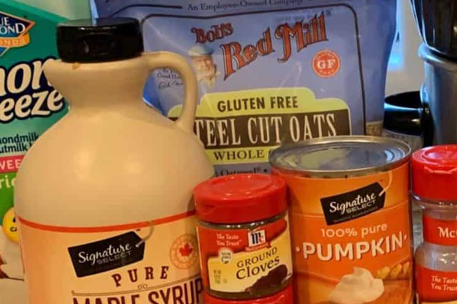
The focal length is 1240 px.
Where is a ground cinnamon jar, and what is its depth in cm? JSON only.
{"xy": [455, 253], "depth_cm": 66.1}
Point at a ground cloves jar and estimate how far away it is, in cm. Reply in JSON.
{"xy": [244, 235], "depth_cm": 63.0}
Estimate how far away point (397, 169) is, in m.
0.648
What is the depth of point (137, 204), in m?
0.634
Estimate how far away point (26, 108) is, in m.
0.703
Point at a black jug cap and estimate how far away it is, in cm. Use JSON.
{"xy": [99, 40], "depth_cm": 64.3}
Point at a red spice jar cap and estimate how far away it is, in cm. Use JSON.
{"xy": [240, 198], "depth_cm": 62.5}
